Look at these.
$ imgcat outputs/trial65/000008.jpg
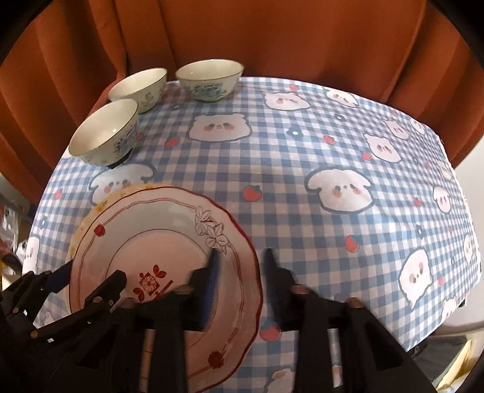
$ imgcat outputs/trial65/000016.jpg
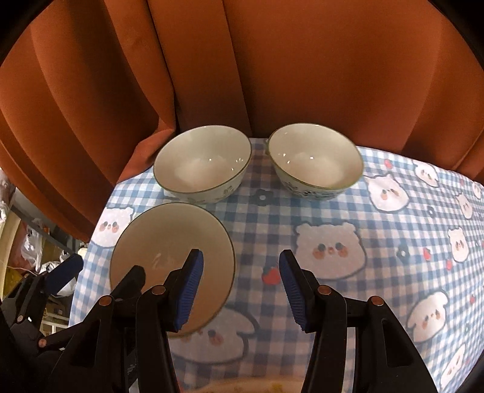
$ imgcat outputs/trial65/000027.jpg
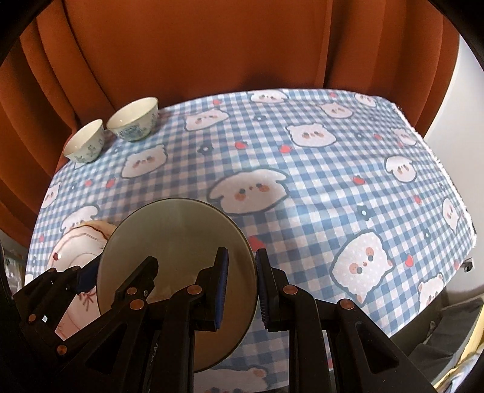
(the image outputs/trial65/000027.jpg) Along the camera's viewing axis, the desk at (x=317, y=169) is 11 inches out.
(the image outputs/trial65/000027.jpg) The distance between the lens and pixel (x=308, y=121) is 14 inches.
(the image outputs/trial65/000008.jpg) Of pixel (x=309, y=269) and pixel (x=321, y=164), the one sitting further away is pixel (x=321, y=164).
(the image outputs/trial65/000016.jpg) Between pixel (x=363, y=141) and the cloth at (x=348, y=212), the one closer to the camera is the cloth at (x=348, y=212).
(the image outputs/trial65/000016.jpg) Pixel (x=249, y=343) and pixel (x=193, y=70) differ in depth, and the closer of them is pixel (x=249, y=343).
